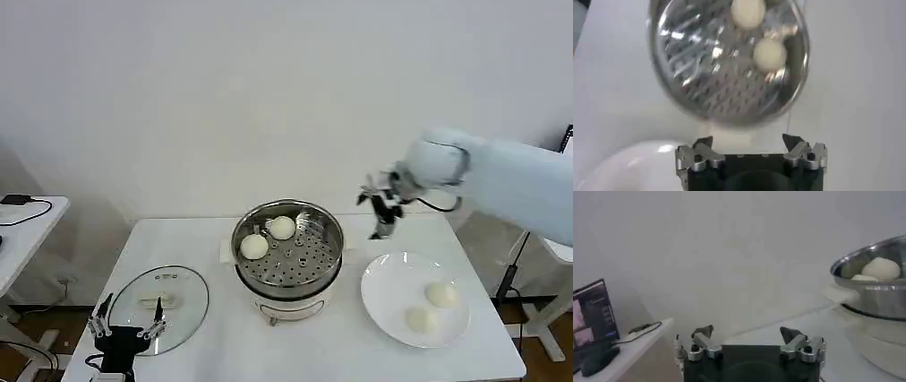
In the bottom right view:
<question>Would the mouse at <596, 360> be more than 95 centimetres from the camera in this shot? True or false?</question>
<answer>False.</answer>
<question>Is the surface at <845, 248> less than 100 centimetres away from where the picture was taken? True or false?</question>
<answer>True.</answer>
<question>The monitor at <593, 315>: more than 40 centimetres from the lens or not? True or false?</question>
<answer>True.</answer>
